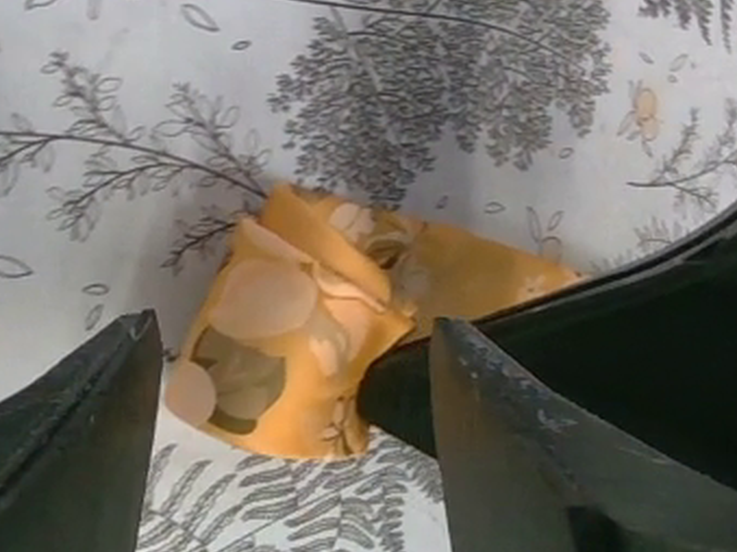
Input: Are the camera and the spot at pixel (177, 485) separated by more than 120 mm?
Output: yes
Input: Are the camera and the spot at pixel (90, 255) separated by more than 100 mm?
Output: yes
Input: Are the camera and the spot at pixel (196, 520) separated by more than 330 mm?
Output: no
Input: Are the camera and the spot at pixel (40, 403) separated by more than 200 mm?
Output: no
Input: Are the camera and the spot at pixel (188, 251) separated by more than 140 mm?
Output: yes
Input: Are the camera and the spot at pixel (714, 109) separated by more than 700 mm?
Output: no
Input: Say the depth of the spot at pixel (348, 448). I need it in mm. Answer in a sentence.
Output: Its depth is about 200 mm.
